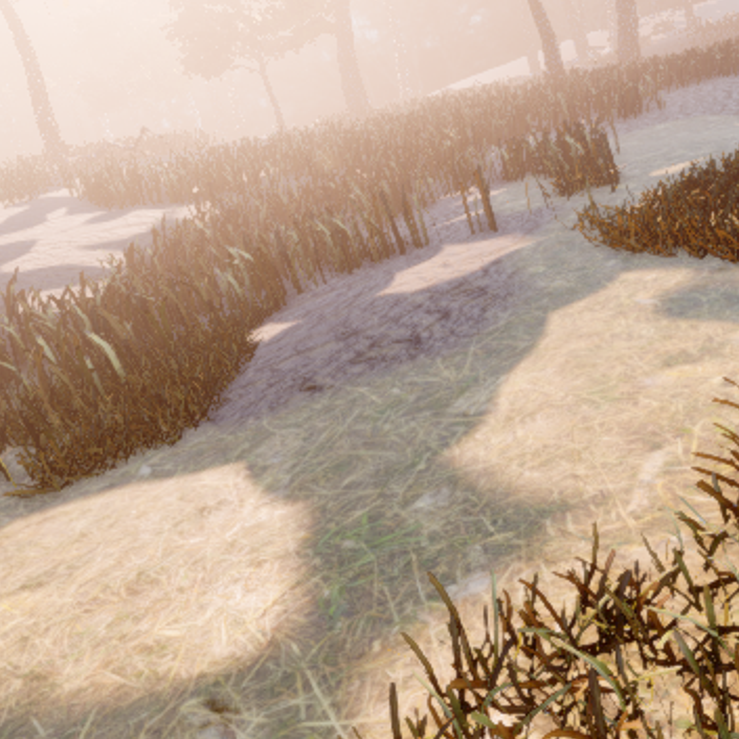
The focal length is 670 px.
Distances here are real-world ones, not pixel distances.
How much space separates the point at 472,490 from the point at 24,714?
2.71 metres

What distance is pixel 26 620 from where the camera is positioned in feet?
15.3

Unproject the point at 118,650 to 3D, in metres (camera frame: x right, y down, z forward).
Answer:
(-1.41, 1.55, 4.05)

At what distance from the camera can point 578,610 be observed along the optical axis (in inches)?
113

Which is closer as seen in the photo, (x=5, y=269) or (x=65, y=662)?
(x=65, y=662)

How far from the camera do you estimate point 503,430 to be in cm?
491

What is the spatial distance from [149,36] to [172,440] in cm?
5884

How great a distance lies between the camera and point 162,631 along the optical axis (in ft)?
13.3

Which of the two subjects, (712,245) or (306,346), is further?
(306,346)

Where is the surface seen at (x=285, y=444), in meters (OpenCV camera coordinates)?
(-0.71, 0.61, 5.91)

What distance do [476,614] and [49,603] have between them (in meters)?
3.02

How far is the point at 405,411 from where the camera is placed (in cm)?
575

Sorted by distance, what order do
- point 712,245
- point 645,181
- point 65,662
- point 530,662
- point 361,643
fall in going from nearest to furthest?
point 530,662, point 361,643, point 65,662, point 712,245, point 645,181

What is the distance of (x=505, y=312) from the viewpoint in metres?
7.27

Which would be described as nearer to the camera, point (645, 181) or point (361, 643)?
point (361, 643)

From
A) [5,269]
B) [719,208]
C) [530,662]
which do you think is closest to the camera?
[530,662]

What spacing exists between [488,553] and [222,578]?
1.69m

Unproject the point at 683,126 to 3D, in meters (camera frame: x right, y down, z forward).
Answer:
(9.32, -7.24, 18.80)

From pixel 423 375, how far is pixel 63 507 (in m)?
3.42

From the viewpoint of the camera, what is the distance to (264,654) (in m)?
3.60

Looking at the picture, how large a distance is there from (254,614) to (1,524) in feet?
11.8

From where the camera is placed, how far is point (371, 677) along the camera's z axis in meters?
3.22

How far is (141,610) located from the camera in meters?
4.33
